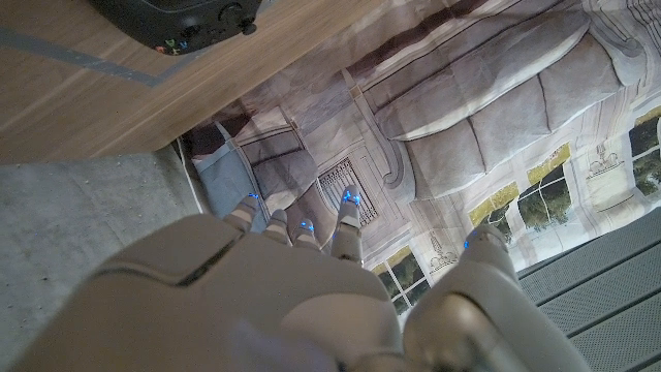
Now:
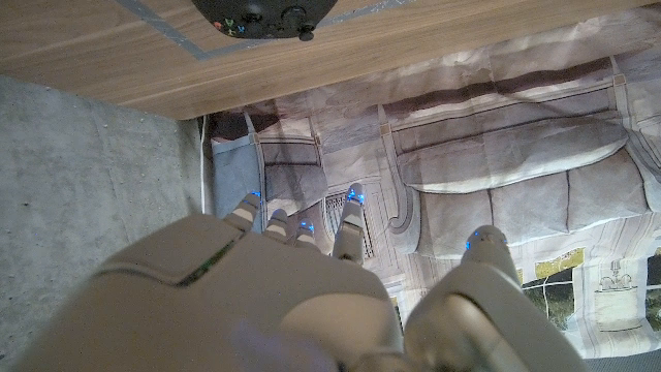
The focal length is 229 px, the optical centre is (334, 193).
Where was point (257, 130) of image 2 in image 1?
[233, 135]
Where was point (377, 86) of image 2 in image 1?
[336, 50]
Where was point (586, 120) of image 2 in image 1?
[546, 16]
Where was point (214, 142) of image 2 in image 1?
[195, 161]
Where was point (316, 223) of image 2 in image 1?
[315, 203]
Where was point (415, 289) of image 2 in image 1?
[424, 232]
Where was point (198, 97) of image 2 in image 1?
[165, 123]
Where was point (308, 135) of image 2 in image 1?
[283, 123]
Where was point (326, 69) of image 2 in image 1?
[281, 51]
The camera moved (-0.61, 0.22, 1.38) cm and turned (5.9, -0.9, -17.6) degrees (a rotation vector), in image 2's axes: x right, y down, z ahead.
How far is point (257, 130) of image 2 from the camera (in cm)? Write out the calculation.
Match in image 1: (233, 135)
Lens distortion: small
With the camera's turn undone = (233, 135) rotated by (-5.9, 0.9, 17.6) degrees = (258, 133)
Disparity in y = 133 - 130 = 3 px, too small to triangulate
Depth by eye ≈ 62.0 cm
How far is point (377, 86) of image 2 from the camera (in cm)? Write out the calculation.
Match in image 1: (336, 50)
Lens distortion: small, but non-square pixels can throw off triangulation
Depth by eye ≈ 57.2 cm
